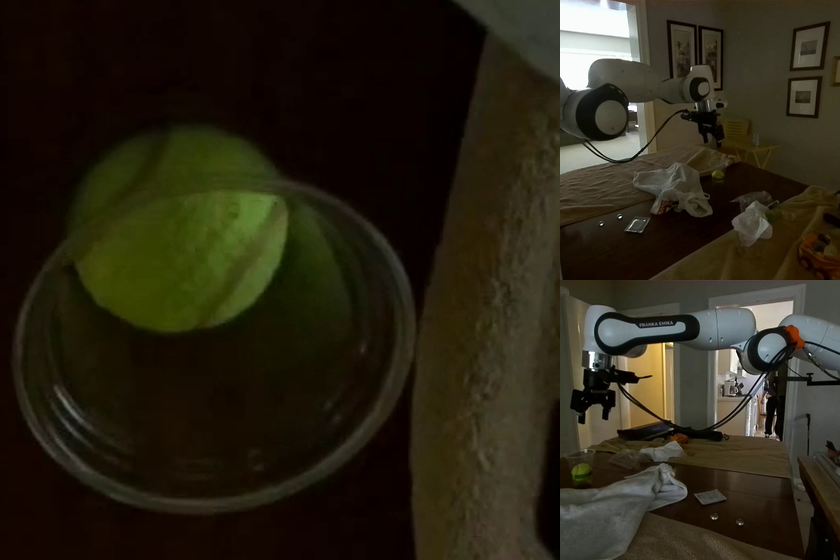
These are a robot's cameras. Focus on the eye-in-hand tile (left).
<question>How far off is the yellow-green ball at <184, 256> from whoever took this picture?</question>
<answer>about 31.5 cm</answer>
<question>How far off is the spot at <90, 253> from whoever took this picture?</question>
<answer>about 30.8 cm</answer>
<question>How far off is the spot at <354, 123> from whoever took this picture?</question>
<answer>about 37.3 cm</answer>
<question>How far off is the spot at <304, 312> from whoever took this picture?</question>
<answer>about 32.0 cm</answer>
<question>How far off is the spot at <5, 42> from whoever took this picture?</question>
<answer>about 33.7 cm</answer>
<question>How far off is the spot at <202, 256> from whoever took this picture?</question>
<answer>about 31.6 cm</answer>
